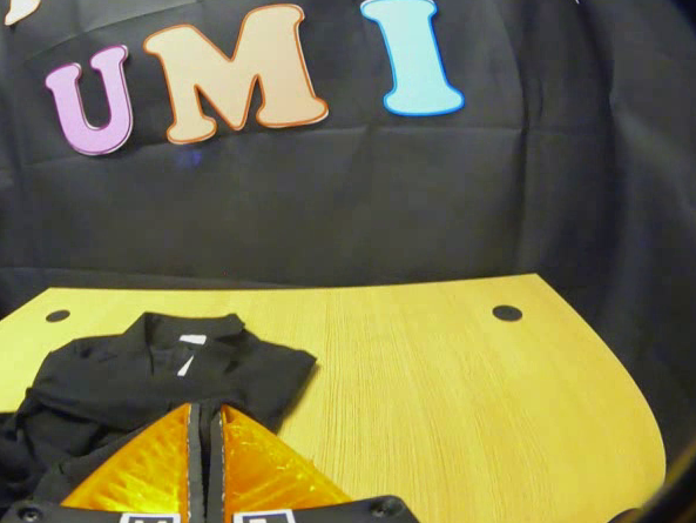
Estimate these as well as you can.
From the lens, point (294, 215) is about 84.0 cm away.
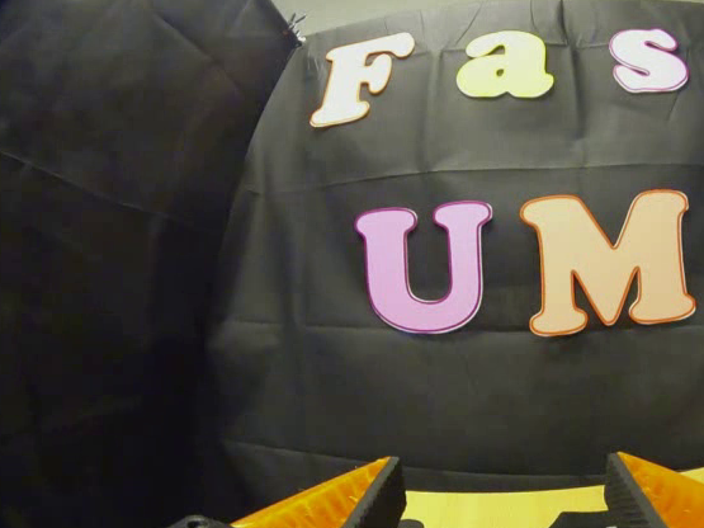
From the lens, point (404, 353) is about 78.5 cm away.
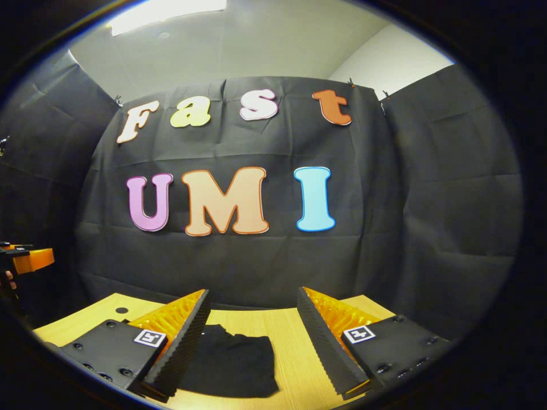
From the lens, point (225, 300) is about 71.4 cm away.
